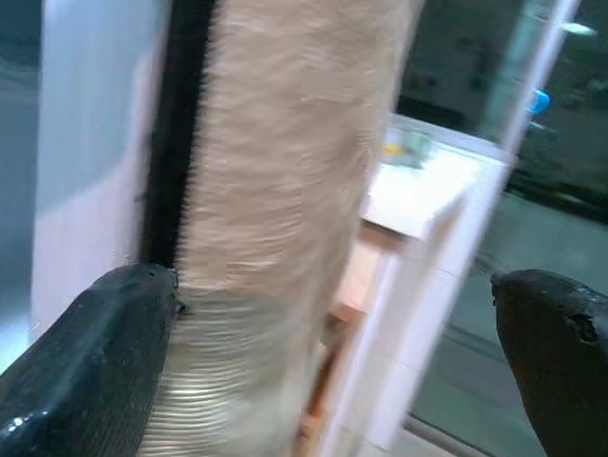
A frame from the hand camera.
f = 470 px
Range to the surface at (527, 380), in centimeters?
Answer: Around 8.7 centimeters.
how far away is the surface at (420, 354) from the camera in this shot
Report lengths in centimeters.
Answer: 106.1 centimeters or so.
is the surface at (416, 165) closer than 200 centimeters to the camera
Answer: yes
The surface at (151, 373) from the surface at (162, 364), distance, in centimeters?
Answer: 0.9 centimeters
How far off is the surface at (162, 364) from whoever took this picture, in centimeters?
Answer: About 9.3 centimeters.
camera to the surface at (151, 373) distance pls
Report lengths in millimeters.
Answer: The surface at (151, 373) sits about 84 millimeters away.
